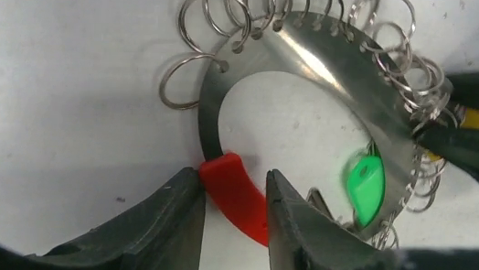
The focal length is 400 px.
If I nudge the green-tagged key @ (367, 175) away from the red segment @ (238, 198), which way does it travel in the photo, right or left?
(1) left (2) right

2

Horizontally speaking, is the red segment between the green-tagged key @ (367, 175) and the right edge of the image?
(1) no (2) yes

1

